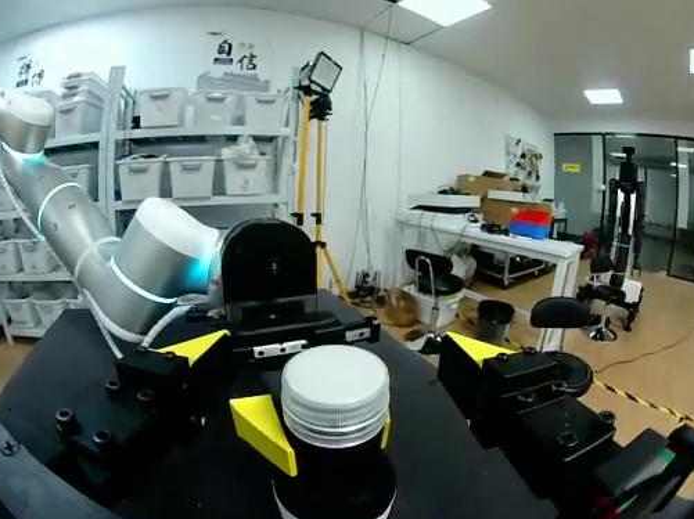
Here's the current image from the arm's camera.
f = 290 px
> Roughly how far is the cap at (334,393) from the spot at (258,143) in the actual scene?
I'd say 1.93 metres.
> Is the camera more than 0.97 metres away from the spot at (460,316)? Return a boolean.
True
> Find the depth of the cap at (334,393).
0.08 metres or so.
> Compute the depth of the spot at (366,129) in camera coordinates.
Roughly 2.28 metres from the viewpoint.
